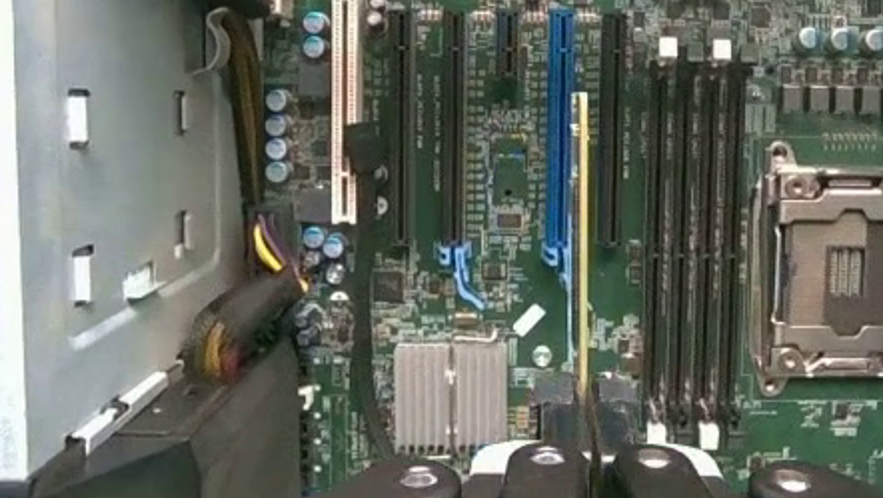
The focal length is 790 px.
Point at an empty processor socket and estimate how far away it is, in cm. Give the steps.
Location: (848, 261)
Edge pixels: (842, 377), (848, 169)
Span in pixels = √((848 - 842)² + (377 - 169)²) = 208 px
Actual span ≈ 8.4 cm
Distance from the camera = focal length × actual span / span in pixels = 790 × 8.4 / 208 = 31.9 cm
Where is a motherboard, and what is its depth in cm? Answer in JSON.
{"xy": [486, 19], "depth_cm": 30.7}
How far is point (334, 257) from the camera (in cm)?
31.0
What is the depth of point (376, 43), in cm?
30.5
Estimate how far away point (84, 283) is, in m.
0.189
